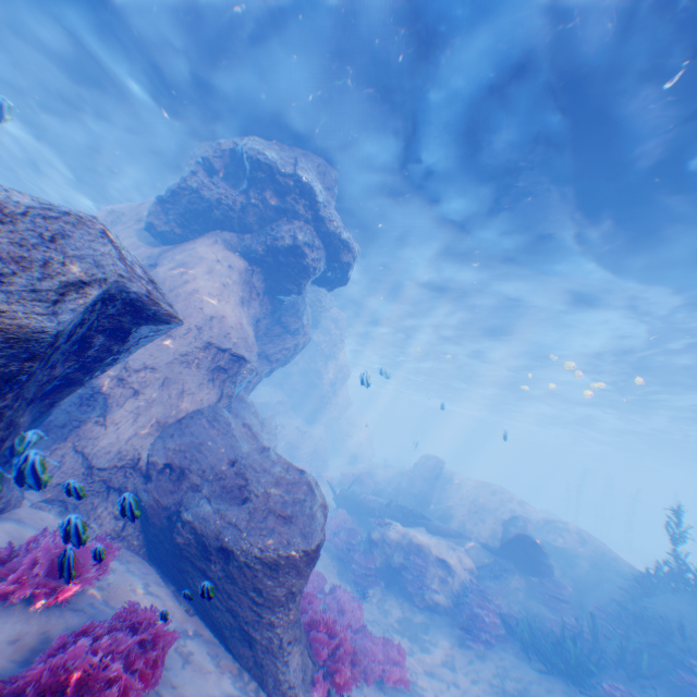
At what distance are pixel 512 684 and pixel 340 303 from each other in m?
21.7

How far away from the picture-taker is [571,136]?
30.1ft

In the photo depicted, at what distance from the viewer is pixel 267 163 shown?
1052 cm

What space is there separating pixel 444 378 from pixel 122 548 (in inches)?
1481

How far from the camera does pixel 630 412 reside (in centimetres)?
3228

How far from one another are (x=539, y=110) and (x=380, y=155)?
4710 millimetres

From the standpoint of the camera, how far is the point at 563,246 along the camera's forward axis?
13344mm

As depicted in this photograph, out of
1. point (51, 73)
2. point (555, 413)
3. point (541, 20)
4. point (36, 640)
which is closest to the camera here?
point (36, 640)

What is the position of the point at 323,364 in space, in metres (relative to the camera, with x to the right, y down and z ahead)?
(-1.92, 1.24, 27.28)

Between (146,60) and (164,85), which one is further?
(164,85)

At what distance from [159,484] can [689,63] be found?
43.8 feet

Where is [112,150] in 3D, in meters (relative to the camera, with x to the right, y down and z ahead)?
(-10.65, -8.93, 15.74)

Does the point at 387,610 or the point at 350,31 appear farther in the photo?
the point at 387,610

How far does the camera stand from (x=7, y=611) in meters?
3.57

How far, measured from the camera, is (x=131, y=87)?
39.0 ft

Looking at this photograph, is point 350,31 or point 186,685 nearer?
point 186,685

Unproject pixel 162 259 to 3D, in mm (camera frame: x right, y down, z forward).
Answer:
(-5882, -2812, 11039)

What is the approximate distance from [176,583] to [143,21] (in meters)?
13.7

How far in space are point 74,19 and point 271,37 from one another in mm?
6183

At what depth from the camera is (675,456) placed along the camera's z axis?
46312mm

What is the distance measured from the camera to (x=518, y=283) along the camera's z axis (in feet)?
54.9

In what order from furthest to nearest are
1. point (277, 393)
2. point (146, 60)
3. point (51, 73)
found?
point (277, 393) → point (51, 73) → point (146, 60)

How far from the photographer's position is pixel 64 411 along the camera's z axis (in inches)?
273
